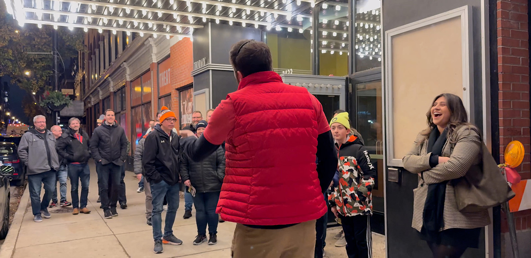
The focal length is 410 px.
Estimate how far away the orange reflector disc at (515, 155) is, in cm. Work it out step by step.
Edges: (514, 140), (514, 167)
Physical size: about 23.3 cm
Size in pixels = 167 - 140 = 27 px
Distance from the camera = focal length * physical size / size in pixels = 410 * 23.3 / 27 = 353.8 cm
